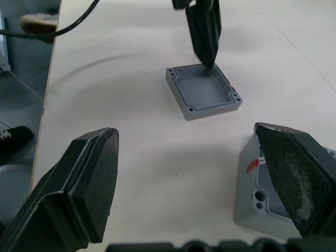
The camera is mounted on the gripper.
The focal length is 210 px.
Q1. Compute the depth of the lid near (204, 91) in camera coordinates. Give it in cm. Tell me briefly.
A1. About 25.1 centimetres from the camera.

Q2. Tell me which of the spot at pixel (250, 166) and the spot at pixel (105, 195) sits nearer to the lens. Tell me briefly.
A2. Closer: the spot at pixel (105, 195)

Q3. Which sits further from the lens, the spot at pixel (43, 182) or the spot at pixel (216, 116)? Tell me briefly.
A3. Farther: the spot at pixel (216, 116)

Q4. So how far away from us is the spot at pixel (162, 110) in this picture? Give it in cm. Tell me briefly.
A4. It's 22.8 centimetres away.

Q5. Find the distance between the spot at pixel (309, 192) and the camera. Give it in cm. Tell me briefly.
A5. About 6.5 centimetres from the camera.

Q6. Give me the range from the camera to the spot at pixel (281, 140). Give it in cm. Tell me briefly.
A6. Maybe 8.0 centimetres.

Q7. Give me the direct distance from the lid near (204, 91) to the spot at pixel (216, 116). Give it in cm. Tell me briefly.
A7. Roughly 3.8 centimetres in a straight line.

